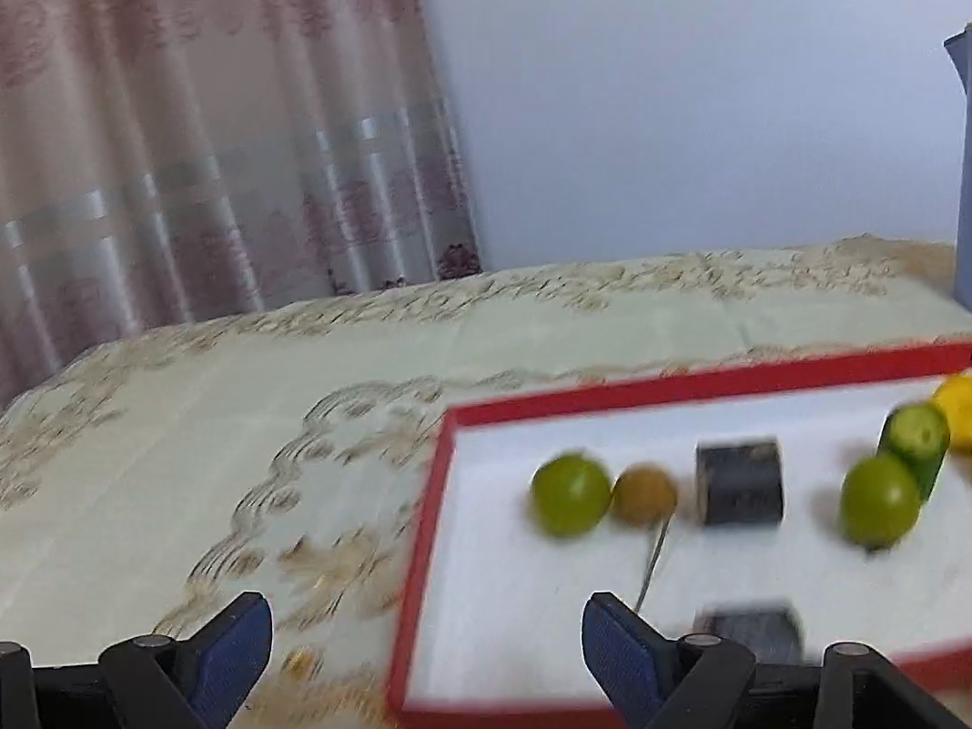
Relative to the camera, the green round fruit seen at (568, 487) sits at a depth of twenty-seven centimetres.
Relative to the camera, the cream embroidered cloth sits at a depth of forty-two centimetres.
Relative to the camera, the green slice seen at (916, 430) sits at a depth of twenty-four centimetres.
